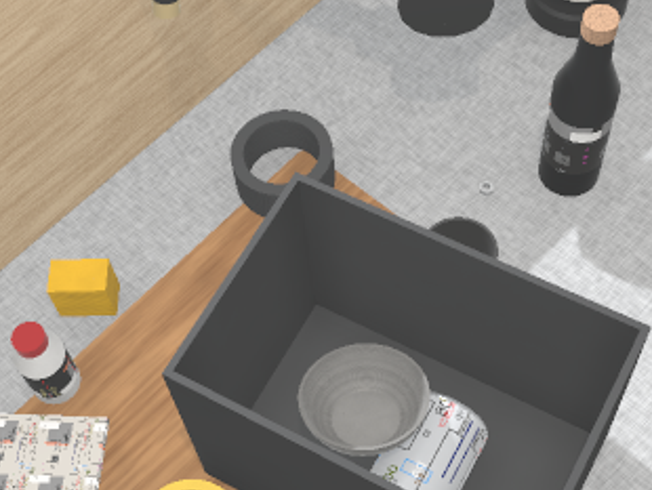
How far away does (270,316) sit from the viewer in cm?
103.3

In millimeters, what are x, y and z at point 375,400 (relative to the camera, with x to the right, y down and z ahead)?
(43, 135, 1032)

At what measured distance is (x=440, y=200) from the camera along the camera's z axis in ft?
3.928

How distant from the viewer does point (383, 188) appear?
3.966 ft

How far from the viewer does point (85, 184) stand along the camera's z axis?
1588mm

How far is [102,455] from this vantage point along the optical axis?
1.081m

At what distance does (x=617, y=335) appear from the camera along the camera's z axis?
897mm

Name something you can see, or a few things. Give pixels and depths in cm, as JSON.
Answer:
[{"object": "block", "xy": [83, 287], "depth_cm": 111.3}, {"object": "bowl", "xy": [364, 398], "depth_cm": 103.4}]

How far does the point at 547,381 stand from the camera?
1.022 m

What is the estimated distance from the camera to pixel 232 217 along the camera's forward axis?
3.943ft
